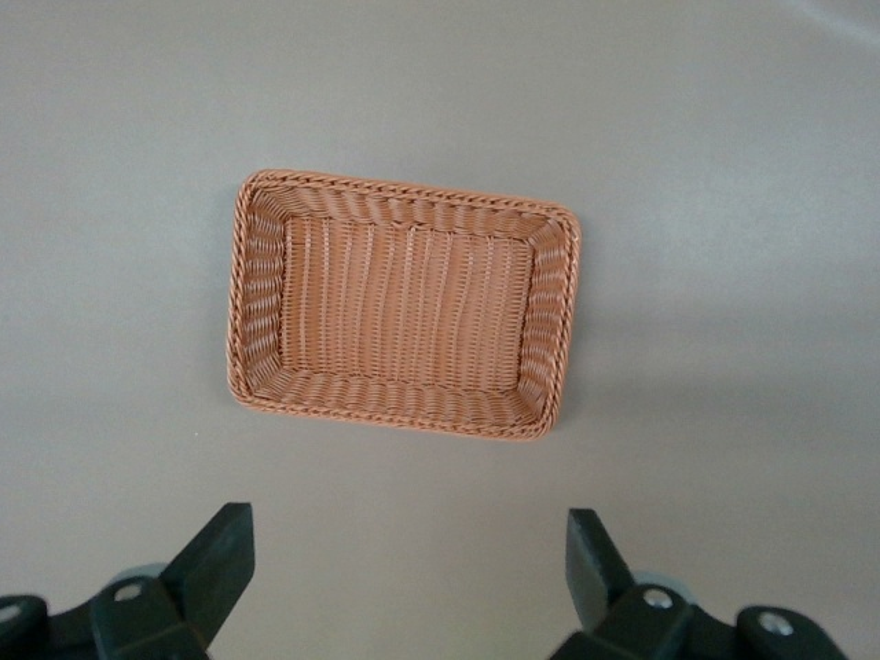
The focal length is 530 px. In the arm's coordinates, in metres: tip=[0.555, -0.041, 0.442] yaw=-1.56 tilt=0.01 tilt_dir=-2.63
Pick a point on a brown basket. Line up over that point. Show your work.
Brown basket: pixel (407, 305)
Where the gripper would land: (434, 355)
Offset right in the picture ≈ -0.029 m
Offset up in the picture ≈ 0.055 m
Picture right, in the arm's axes = (cos(yaw), sin(yaw)) = (cos(-1.56), sin(-1.56)) = (0.011, -1.000)
Picture up, in the arm's axes = (-sin(yaw), cos(yaw)) = (1.000, 0.011)
Move = offset right × picture right + offset up × picture up = -0.029 × (0.011, -1.000) + 0.055 × (1.000, 0.011) = (0.055, 0.030) m
Target = tip + move = (0.555, -0.041) + (0.055, 0.030) = (0.610, -0.011) m
Distance to move = √(0.055² + 0.030²) = 0.063 m
Lined up before moving (within 0.02 m)? 0.063 ≥ 0.02, so no
